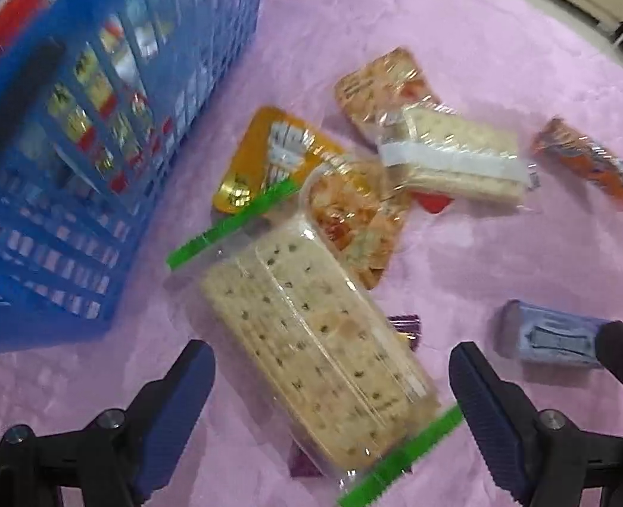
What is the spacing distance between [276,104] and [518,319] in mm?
157

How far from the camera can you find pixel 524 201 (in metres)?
0.175

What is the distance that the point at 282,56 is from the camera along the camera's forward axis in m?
0.184

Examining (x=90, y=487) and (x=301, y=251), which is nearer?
(x=90, y=487)

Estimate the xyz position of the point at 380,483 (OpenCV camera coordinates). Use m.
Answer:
(0.025, 0.087, 0.118)

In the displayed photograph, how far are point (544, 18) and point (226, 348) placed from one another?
0.358 m

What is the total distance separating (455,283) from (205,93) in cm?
15.2

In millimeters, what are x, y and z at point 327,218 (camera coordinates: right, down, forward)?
(7, -15, 154)

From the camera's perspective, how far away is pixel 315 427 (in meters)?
0.125

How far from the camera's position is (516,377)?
151 mm

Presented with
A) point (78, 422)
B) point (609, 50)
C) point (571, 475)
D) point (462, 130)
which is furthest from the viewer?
point (609, 50)

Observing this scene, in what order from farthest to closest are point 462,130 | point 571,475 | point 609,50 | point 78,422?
point 609,50 > point 462,130 > point 78,422 > point 571,475

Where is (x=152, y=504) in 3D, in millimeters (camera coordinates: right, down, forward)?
(-72, 112, 124)

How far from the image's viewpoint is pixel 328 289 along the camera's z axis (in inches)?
5.49

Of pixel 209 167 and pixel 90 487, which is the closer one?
pixel 90 487

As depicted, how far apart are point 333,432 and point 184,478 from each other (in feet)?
0.231

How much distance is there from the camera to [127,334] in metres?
0.142

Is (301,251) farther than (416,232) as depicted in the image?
No

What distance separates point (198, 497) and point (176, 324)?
0.077 m

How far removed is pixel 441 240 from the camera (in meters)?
0.165

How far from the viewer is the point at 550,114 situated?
0.641 feet

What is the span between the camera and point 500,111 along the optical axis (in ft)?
0.623

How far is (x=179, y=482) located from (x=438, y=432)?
0.363 ft
